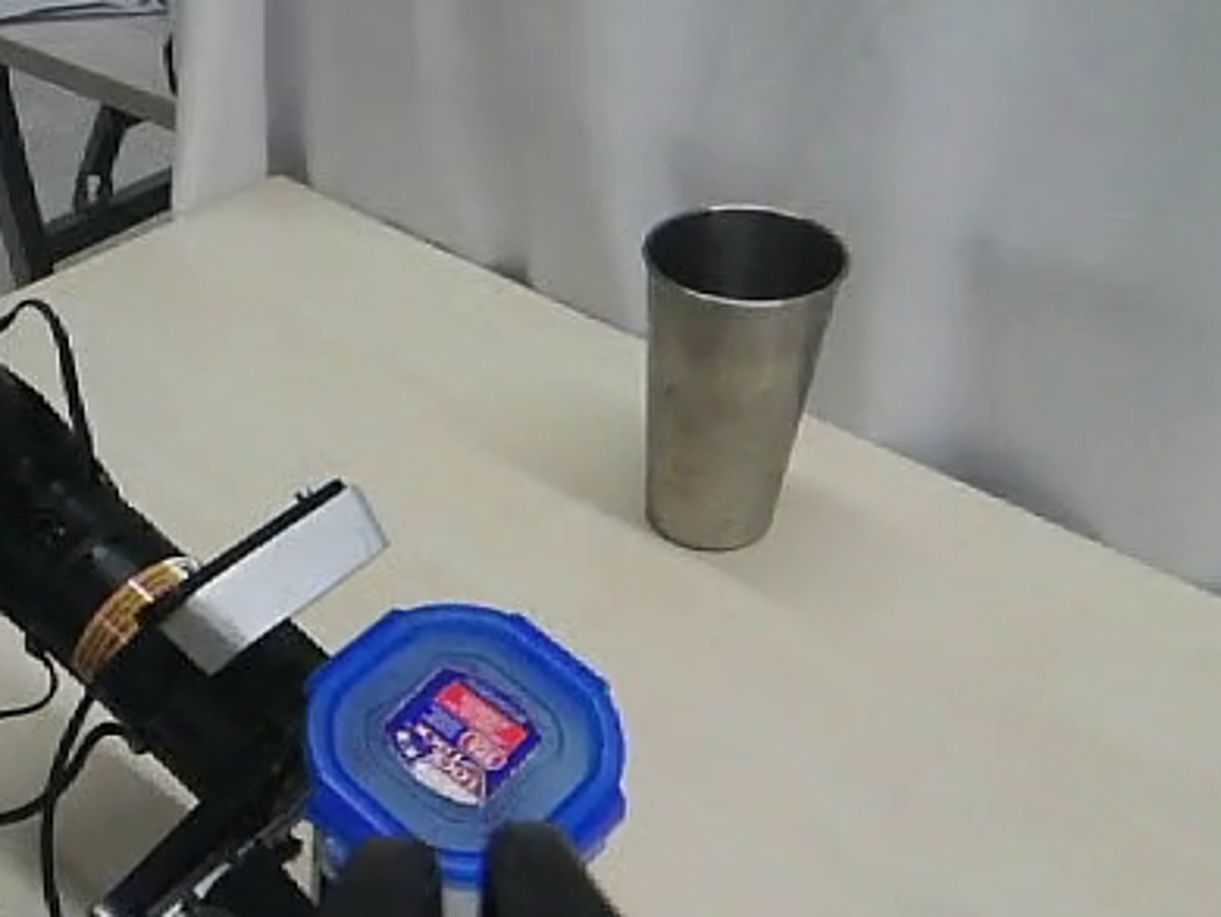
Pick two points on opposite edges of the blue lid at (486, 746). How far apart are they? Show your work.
Real size ≈ 8.3 cm
Edge pixels: (308, 746), (624, 746)
Apparent size = 624 - 308 = 316 px
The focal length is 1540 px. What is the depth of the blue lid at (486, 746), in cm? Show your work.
Depth = focal length * real size / apparent size = 1540 * 8.3 / 316 = 40.4 cm
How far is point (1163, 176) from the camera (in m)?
0.651
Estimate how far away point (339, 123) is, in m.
0.974
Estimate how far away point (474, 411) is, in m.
0.840
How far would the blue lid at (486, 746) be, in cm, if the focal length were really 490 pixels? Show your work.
Depth = focal length * real size / apparent size = 490 * 8.3 / 316 = 12.9 cm
